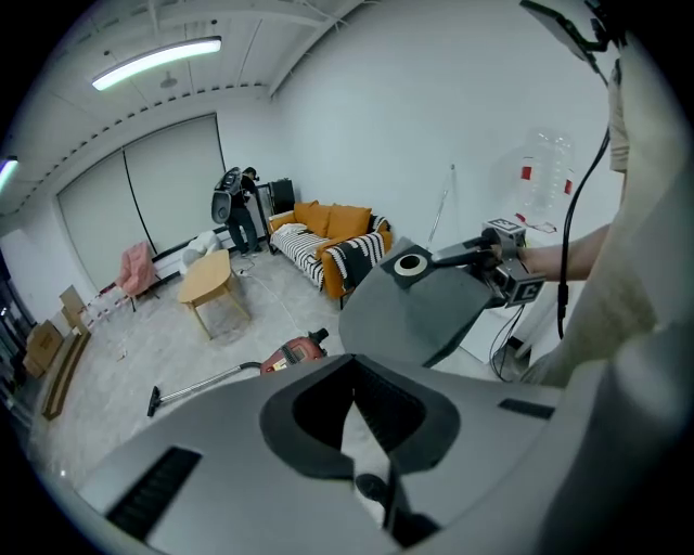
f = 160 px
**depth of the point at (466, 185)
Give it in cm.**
About 80.9 centimeters from the camera.

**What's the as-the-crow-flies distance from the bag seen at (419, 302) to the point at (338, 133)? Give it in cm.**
Roughly 190.2 centimeters.

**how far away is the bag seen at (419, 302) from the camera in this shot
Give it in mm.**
It's 251 millimeters away.

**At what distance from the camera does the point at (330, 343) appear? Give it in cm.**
113.7 centimeters, roughly.

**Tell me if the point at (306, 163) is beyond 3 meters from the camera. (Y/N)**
N

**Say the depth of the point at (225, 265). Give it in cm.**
It's 131.0 centimeters away.

